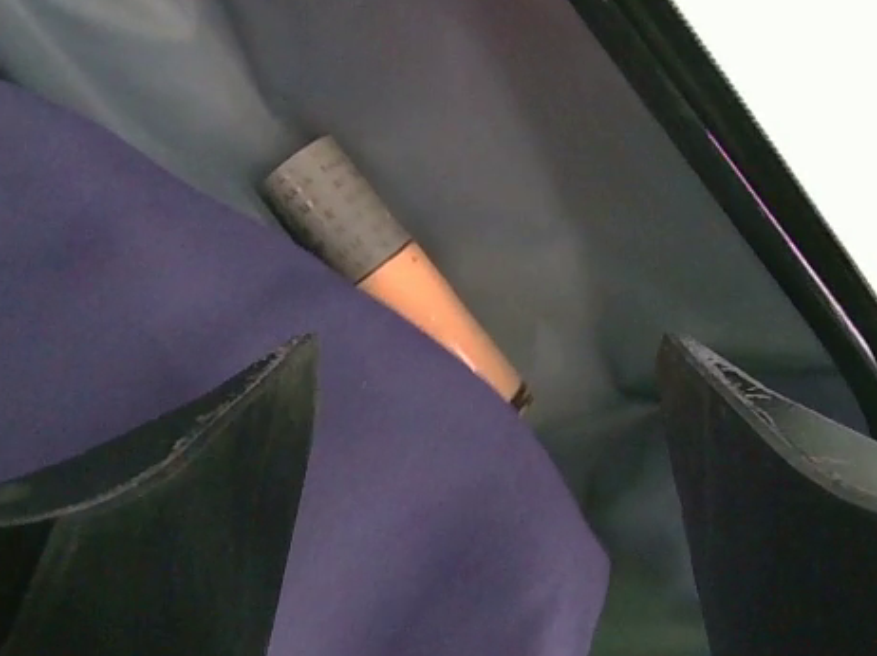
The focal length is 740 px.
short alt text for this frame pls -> Grey-and-orange object peeking out from purple cloth
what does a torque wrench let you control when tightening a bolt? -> the amount of torque applied
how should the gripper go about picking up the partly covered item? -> Move the fabric aside first, then close the jaws gently across its narrow body.
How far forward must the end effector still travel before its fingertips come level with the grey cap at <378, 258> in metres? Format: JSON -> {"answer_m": 0.072}
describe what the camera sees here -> A tapered grey and orange object lies on a dark grey surface, partly covered by purple cloth, with two dark gripper fingers in the foreground.
